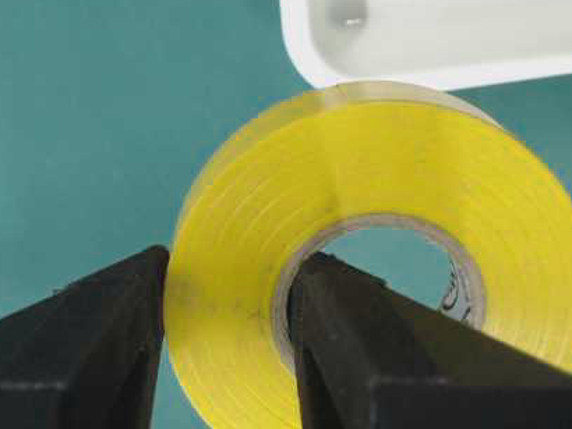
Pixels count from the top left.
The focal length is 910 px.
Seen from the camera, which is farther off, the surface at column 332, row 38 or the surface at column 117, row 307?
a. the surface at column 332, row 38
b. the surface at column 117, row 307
a. the surface at column 332, row 38
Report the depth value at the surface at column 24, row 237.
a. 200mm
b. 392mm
b. 392mm
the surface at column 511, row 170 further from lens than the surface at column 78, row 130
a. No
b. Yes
a. No
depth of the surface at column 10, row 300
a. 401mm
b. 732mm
a. 401mm
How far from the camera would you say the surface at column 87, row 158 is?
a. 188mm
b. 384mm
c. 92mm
b. 384mm
